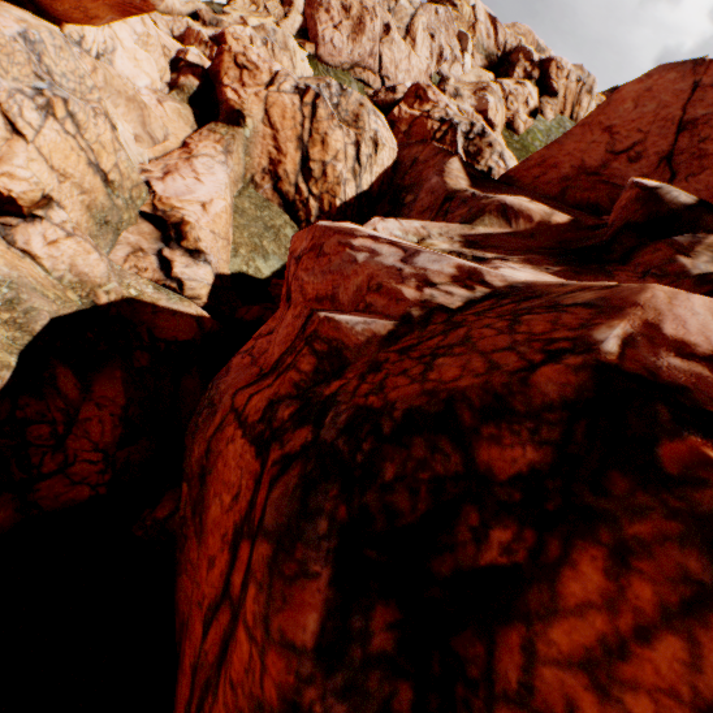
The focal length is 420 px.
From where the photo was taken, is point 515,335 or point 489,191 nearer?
point 515,335

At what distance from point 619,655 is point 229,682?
4.21m

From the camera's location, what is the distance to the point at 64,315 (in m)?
12.1

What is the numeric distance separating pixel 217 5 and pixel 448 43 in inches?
920

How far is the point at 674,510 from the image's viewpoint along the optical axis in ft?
10.6

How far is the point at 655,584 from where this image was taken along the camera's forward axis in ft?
10.6

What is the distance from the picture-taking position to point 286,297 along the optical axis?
444 inches

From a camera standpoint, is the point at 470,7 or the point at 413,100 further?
the point at 470,7

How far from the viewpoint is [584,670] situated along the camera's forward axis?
338 cm

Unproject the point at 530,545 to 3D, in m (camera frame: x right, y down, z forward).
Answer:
(1.69, 1.82, 4.11)

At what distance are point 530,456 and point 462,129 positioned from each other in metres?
32.0

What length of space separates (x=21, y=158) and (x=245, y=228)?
34.5ft

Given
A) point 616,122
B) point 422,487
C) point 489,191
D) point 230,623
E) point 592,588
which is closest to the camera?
point 592,588

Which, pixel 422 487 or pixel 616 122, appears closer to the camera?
pixel 422 487

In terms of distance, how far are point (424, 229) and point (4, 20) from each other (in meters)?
14.7

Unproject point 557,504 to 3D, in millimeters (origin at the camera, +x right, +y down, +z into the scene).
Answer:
(1909, 1388, 4001)

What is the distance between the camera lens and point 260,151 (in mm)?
22922

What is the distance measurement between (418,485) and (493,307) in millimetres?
3134

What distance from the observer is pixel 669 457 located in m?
3.35

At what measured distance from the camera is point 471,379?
4791 mm

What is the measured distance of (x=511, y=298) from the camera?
6.51 m

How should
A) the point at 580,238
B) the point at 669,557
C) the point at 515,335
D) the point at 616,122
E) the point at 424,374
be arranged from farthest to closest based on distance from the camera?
the point at 616,122 > the point at 580,238 > the point at 424,374 > the point at 515,335 > the point at 669,557

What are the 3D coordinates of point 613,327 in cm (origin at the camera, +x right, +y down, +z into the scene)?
(277, -32, 444)
